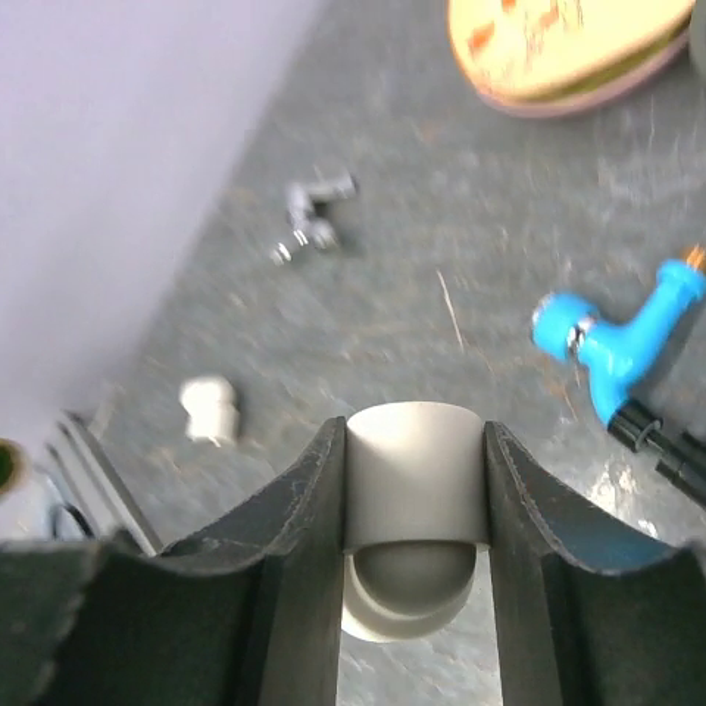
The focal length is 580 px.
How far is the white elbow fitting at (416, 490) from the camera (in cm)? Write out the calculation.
Physical span ≈ 5.2 cm
Edges: (413, 637), (419, 401)
Apparent span = √((419 − 413)² + (637 − 401)²) = 236 px
Distance from the camera = focal length × physical span / apparent span = 580 × 5.2 / 236 = 12.8 cm
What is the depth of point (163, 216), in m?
0.675
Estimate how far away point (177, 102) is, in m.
0.637
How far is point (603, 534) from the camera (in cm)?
7.9
